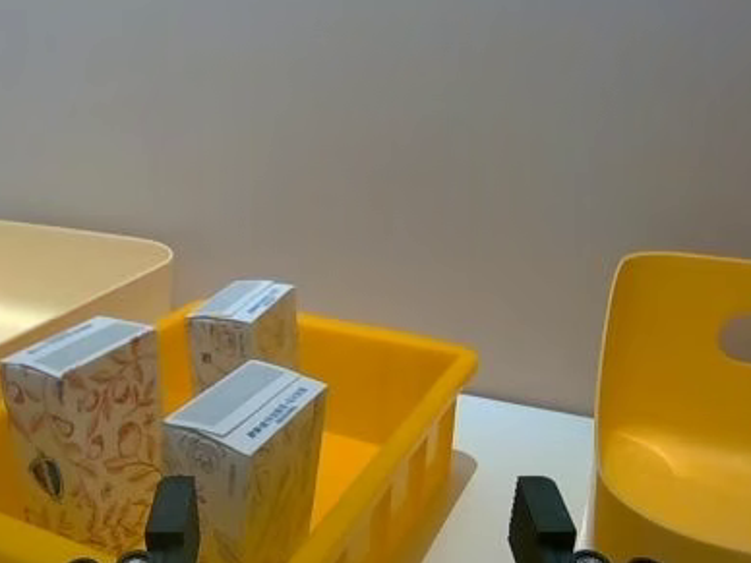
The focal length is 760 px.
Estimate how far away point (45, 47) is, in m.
0.559
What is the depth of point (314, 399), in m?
0.284
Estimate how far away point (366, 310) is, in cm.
53.6
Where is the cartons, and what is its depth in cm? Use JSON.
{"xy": [246, 476], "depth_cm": 24.8}
